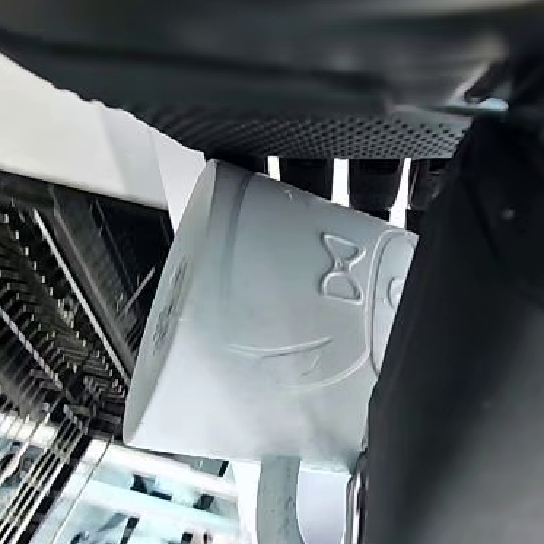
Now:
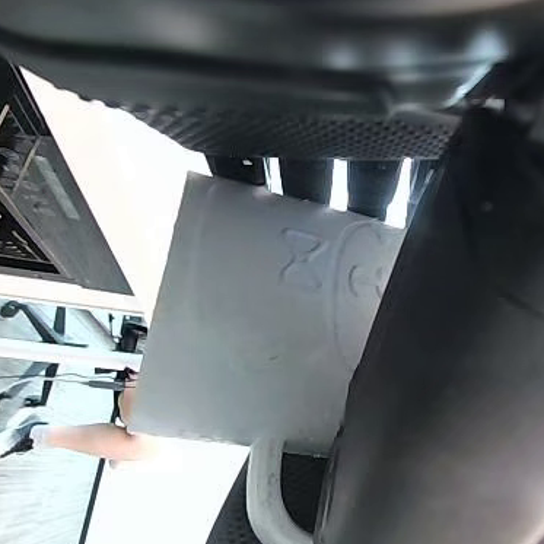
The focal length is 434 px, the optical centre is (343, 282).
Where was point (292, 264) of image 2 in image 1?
moved
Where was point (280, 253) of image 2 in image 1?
moved
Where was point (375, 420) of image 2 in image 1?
on the gripper
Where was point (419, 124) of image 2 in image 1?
on the gripper
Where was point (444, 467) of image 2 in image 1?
moved
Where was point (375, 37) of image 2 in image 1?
on the gripper
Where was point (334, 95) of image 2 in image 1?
on the gripper
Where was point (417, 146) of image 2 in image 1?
on the gripper
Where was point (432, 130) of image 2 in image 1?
on the gripper
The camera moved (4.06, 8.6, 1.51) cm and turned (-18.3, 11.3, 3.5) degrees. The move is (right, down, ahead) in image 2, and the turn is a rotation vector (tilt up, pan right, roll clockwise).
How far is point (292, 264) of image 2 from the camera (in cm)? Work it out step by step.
Match in image 1: it moved, so can't triangulate
Estimated depth ≈ 9.8 cm
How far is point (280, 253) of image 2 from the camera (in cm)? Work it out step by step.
Match in image 1: it moved, so can't triangulate
Estimated depth ≈ 9.9 cm
